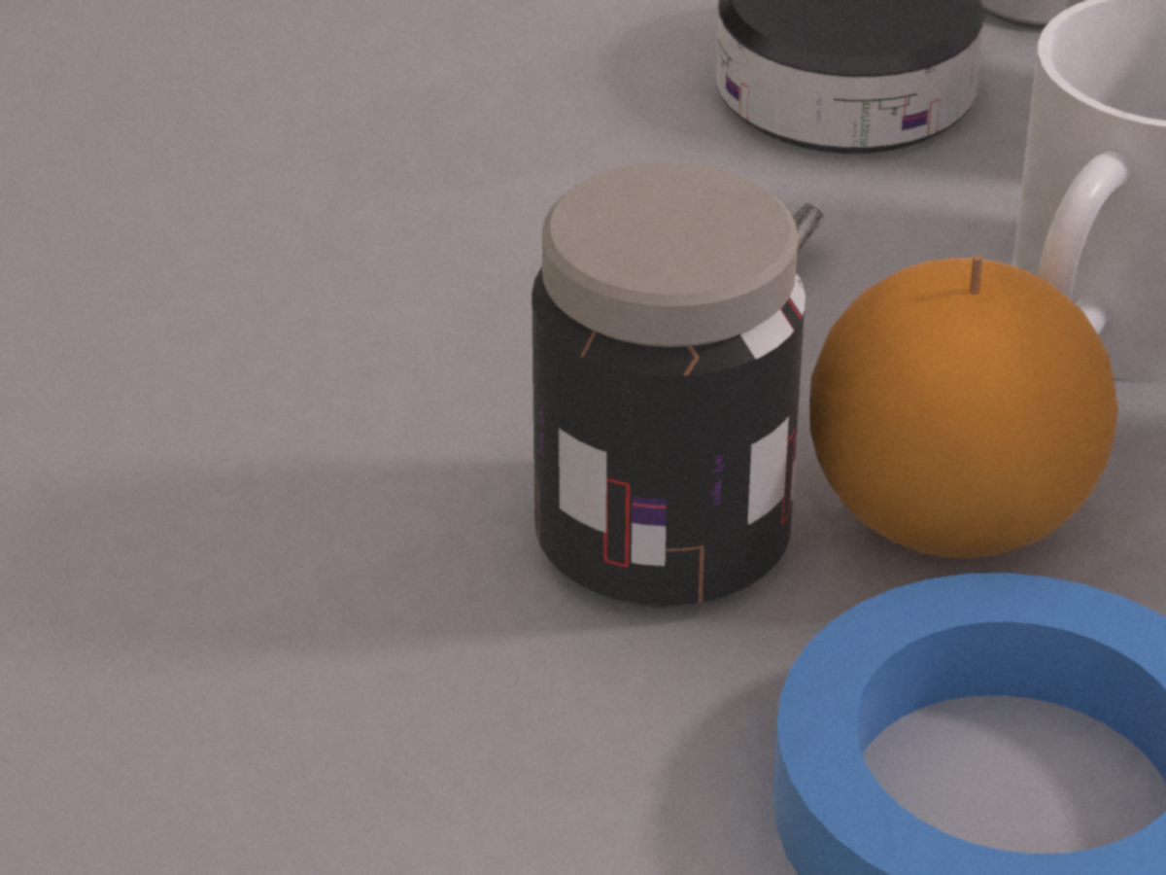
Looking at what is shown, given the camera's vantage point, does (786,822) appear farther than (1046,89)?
No

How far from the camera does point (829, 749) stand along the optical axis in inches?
24.56

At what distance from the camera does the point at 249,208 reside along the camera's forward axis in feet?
2.773

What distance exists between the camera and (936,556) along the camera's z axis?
715 mm

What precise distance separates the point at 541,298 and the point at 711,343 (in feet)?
0.151

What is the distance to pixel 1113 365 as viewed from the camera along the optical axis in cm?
77.4

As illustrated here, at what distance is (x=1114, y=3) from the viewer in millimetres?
780

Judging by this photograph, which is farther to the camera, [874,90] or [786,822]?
[874,90]

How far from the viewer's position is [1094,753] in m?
0.657

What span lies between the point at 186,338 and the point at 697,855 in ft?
0.809

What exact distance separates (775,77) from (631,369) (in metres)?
0.238

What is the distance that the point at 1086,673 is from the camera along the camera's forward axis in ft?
2.166

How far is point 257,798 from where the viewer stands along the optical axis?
2.116 feet

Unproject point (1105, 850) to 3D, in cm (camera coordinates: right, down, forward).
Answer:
(11.4, 9.0, 59.9)

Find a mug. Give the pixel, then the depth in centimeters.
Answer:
(1102, 176), 72.4 centimeters

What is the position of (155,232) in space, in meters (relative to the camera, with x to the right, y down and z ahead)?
(-0.130, -0.062, 0.835)

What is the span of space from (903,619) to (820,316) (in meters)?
0.162

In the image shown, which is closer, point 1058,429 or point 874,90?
point 1058,429
